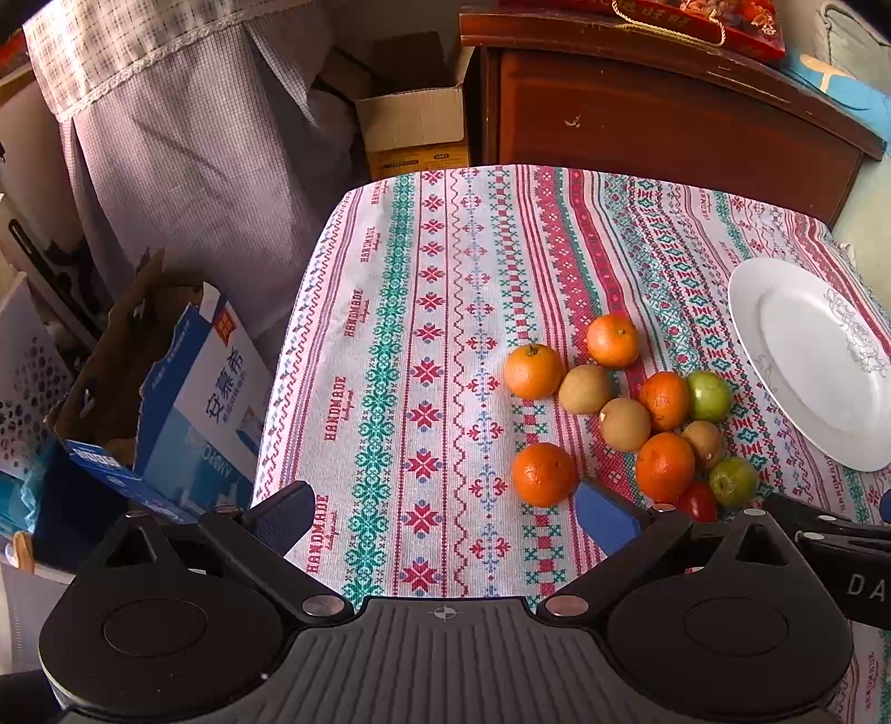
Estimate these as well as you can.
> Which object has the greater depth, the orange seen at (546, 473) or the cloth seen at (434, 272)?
The cloth
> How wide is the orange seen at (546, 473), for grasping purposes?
0.030 m
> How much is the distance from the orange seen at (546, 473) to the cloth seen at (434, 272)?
0.173 m
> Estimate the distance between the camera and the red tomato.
0.173 m
